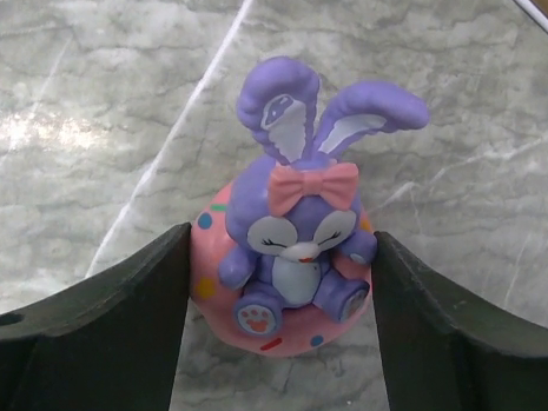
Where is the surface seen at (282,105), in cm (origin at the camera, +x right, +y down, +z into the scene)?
(0.2, -2.1, 9.5)

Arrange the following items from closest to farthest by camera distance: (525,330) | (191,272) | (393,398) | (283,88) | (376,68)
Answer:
(525,330)
(283,88)
(393,398)
(191,272)
(376,68)

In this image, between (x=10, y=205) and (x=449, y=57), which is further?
(x=449, y=57)

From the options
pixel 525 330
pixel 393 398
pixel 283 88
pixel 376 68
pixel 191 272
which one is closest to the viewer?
pixel 525 330

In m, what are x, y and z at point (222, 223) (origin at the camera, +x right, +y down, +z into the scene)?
(-0.014, 0.005, 0.130)

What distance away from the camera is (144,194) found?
15.5 centimetres

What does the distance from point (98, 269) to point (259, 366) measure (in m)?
0.06

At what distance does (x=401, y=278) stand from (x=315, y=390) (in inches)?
3.11

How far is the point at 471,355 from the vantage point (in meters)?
0.06

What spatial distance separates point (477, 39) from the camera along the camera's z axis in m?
0.17

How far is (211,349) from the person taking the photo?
0.16 metres

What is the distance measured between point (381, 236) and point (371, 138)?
0.146ft

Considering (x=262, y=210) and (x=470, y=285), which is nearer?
(x=262, y=210)

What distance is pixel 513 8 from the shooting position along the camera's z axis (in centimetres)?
17.6

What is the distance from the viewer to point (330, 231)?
0.386 ft

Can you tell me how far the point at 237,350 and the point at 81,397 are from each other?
89 millimetres

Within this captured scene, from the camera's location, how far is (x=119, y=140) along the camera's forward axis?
0.15 meters

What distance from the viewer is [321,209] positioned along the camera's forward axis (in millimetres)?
113

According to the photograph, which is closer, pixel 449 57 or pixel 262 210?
pixel 262 210

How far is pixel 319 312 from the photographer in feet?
0.45

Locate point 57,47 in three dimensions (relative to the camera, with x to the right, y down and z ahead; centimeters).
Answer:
(-6.9, -5.1, 14.9)

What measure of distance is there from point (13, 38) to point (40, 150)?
0.04 m
